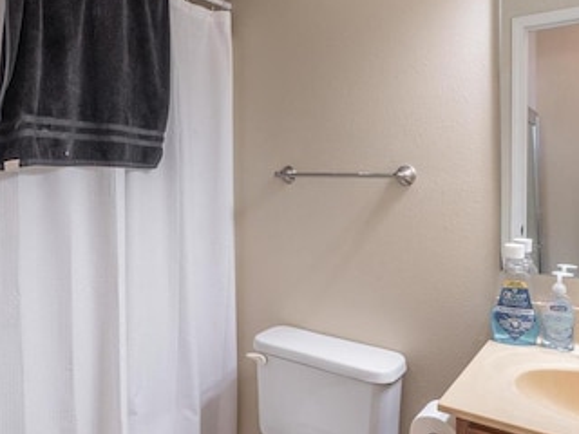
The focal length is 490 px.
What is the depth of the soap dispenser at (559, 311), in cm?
122.9
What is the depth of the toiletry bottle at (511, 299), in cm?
128.5
